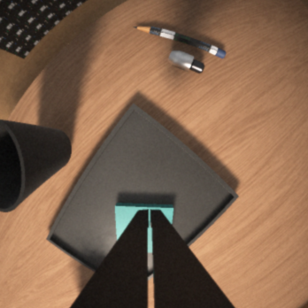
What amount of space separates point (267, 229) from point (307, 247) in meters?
0.165

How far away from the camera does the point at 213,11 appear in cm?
15.9

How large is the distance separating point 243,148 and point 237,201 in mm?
68

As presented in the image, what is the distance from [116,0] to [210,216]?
5.100ft

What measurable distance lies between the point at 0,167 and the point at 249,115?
0.269 m

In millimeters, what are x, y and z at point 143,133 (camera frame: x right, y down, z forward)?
(-11, -22, 176)

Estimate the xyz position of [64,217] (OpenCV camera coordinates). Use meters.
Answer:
(-0.117, 0.078, 0.187)

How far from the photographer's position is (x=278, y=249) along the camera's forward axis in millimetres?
208

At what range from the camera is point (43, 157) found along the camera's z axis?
0.112 meters

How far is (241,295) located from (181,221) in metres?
0.243

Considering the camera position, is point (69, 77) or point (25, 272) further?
point (25, 272)

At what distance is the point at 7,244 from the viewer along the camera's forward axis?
0.646ft

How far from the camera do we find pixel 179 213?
189 mm

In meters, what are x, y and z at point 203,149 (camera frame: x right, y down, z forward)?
(0.054, -0.006, 0.183)

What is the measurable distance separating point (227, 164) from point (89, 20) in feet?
4.690

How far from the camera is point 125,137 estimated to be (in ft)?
0.579

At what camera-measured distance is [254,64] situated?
0.555 feet

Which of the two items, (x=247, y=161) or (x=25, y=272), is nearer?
(x=247, y=161)

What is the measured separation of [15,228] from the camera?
0.630 ft

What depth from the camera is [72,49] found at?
0.535 ft
